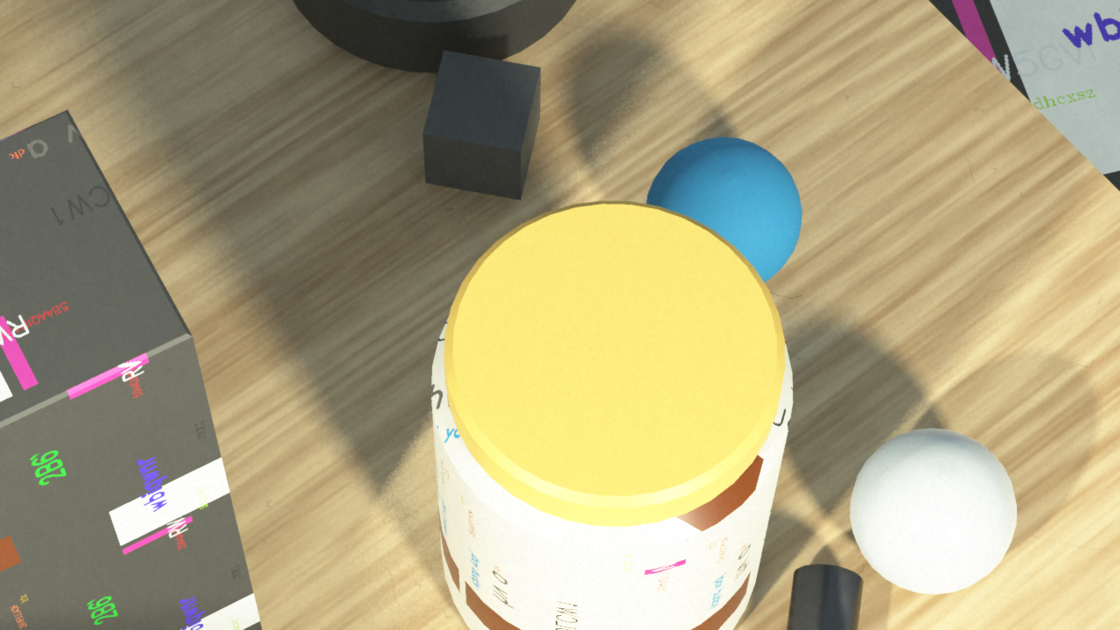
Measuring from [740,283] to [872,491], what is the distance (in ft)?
0.325

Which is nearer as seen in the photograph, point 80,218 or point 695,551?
point 80,218

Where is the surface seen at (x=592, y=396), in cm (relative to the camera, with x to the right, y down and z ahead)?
(0.7, 1.8, 61.7)

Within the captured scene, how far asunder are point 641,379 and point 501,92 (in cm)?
16.7

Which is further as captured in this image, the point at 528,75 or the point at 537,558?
the point at 528,75

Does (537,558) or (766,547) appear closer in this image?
(537,558)

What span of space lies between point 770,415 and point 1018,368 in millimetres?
162

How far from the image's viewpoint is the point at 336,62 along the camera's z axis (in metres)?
0.800

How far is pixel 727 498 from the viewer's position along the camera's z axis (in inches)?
24.61

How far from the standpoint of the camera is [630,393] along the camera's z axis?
61.7 centimetres

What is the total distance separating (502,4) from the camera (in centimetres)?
77.2

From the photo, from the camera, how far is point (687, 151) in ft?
2.450

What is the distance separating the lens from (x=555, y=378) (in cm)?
61.9

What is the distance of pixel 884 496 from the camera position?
27.62 inches

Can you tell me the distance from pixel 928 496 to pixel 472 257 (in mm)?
153

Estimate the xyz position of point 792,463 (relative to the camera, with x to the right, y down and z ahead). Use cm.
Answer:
(6.3, 4.0, 74.5)

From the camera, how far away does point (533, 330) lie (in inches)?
24.57
